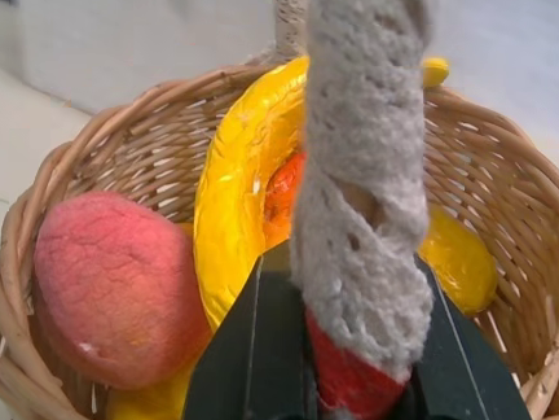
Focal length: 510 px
viewer distance to the surface at <73, 322> (mm): 152
viewer distance to the surface at <326, 86> (mm): 61
viewer distance to the surface at <232, 191> (mm): 167
viewer distance to the surface at <7, 280> (mm): 154
